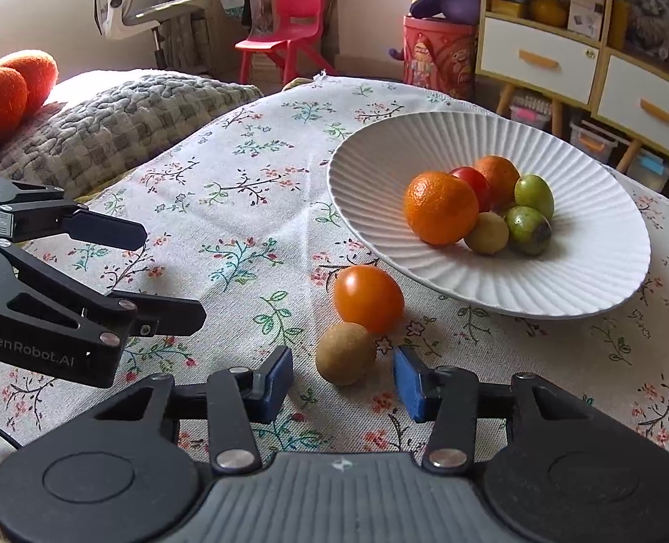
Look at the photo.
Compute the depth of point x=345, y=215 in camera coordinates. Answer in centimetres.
17.2 cm

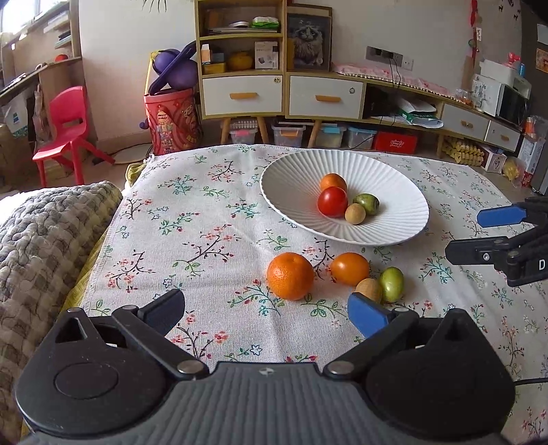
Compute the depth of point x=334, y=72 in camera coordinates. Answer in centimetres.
105.9 cm

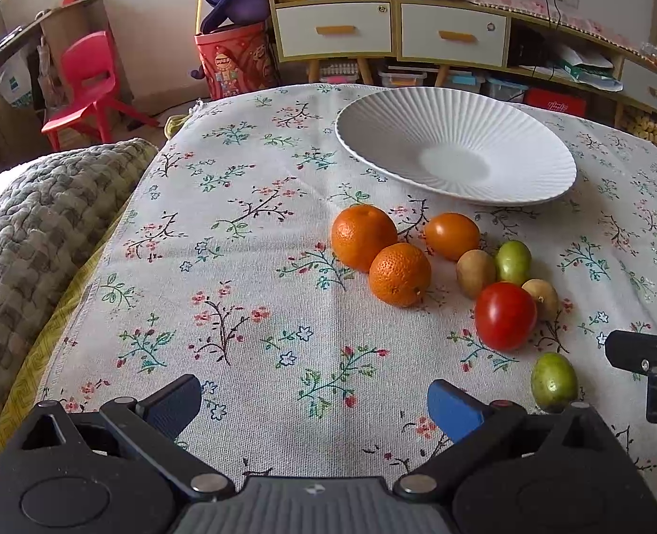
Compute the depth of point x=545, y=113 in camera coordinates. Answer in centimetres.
41.3 cm

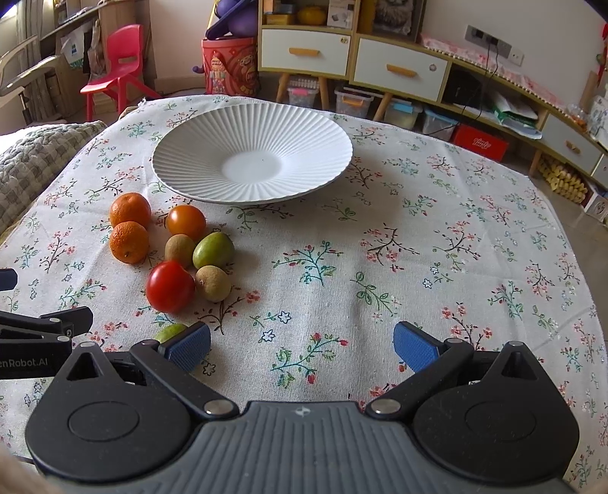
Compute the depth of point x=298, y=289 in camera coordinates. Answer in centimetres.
21.0 cm

